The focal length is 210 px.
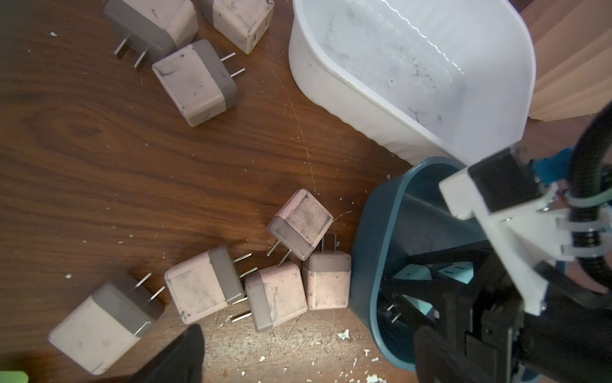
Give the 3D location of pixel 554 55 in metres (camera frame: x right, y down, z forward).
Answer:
(0.300, -0.168, 0.260)

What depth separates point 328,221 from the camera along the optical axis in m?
0.188

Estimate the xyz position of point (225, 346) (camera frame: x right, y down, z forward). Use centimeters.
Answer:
(-6.9, 11.5, 18.4)

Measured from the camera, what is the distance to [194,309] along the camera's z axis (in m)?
0.154

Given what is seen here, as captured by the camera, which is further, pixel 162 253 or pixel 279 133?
pixel 279 133

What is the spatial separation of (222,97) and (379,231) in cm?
15.5

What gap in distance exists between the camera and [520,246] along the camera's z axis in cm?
12.1

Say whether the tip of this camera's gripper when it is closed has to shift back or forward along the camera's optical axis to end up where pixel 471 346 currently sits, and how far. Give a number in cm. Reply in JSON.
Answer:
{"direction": "forward", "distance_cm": 3.4}

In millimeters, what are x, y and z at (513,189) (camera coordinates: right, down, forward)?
(111, -7, 114)

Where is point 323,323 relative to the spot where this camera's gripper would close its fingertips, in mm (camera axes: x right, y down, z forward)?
(17, 61, 118)

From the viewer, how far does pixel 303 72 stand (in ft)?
0.573

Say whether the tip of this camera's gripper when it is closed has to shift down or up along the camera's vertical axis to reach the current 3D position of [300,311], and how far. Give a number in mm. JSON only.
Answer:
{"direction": "down", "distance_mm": 35}

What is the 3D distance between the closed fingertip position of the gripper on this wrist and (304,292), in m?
0.096

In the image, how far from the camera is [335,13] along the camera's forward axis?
0.221 metres

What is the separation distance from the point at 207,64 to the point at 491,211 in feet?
0.676

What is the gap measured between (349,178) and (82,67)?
0.750ft

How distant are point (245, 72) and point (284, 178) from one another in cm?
9.5

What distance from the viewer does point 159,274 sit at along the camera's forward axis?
0.555ft

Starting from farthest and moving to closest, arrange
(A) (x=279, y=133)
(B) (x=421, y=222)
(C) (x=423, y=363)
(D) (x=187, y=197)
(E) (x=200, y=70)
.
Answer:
(B) (x=421, y=222), (A) (x=279, y=133), (D) (x=187, y=197), (E) (x=200, y=70), (C) (x=423, y=363)

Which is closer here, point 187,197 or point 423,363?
point 423,363

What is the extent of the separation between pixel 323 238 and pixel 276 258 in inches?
1.87

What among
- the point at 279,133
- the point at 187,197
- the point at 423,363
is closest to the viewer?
the point at 423,363

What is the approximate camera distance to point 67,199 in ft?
0.495

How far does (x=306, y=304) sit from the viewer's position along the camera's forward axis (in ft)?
0.597

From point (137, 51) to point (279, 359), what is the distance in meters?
0.264

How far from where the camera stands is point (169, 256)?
0.171m

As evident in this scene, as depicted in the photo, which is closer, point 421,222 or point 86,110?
point 86,110
